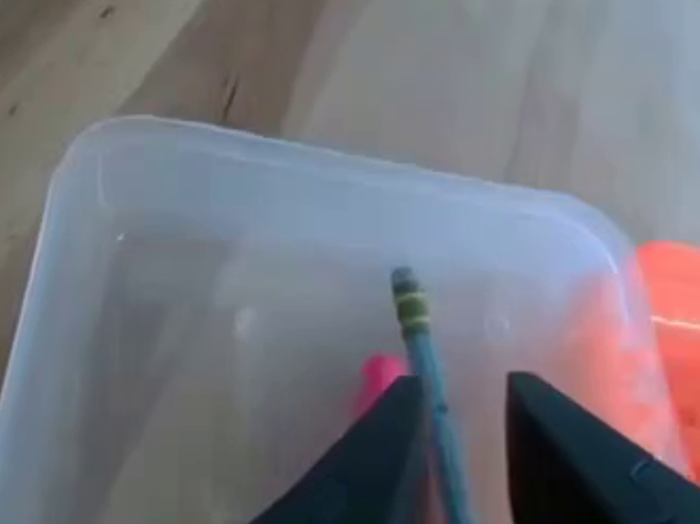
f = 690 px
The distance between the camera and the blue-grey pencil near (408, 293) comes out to 183 millimetres.
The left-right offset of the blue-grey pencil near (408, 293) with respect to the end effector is 7 millimetres left.
